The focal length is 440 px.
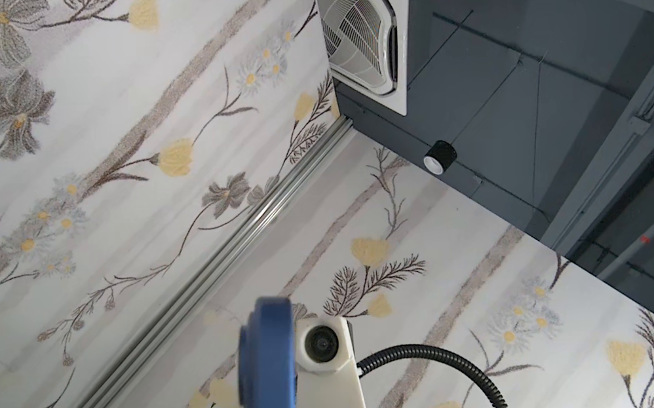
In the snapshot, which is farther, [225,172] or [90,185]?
[225,172]

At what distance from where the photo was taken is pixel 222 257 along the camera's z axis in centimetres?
96.1

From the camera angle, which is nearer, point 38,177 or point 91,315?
point 38,177

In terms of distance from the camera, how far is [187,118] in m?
0.729

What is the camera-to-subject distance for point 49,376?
737 mm

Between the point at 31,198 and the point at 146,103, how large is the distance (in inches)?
8.22

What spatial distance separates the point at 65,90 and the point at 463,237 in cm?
74.1

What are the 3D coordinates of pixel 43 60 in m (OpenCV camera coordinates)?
(-0.341, -0.159, 0.508)

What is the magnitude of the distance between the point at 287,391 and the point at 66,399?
95.5 cm

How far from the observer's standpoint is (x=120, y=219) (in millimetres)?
710

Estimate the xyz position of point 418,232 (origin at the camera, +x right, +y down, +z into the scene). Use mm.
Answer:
(184, 60, 940)

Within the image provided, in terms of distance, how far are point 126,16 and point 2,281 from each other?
395mm

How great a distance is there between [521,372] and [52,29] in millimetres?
861

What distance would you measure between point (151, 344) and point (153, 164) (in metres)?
0.391

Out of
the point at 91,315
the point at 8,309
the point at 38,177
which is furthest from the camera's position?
the point at 91,315

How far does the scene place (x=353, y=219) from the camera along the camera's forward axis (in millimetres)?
977

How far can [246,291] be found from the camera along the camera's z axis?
36.70 inches

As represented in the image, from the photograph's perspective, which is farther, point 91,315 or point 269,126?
point 269,126

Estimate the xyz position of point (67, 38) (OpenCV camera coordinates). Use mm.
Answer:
(-317, -185, 521)

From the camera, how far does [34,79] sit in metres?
0.508

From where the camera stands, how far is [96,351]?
2.659 ft

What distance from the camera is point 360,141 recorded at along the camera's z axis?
3.505 feet

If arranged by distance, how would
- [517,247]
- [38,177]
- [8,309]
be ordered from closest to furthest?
[38,177]
[8,309]
[517,247]
